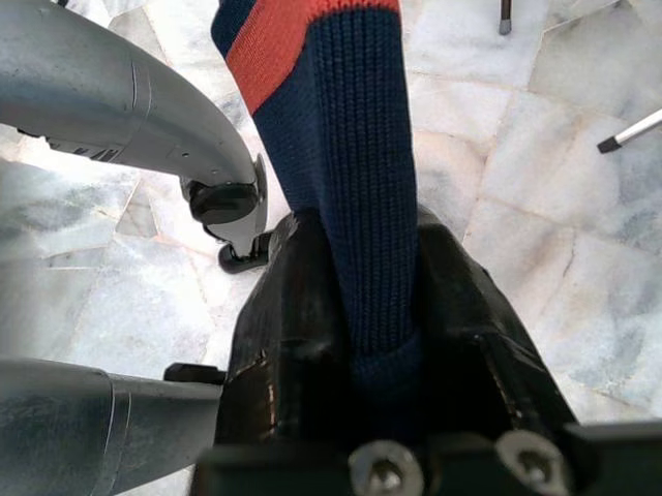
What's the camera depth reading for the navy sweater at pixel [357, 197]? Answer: 5.8 cm.
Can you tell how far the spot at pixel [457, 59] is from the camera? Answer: 94.6 cm.
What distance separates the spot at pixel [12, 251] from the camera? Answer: 91.0 cm.
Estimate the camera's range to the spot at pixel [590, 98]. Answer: 89.2 cm.
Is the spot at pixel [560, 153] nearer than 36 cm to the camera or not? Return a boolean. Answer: False
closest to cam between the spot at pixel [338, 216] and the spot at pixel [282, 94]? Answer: The spot at pixel [338, 216].
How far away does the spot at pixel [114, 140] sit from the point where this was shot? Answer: 31.7 cm.
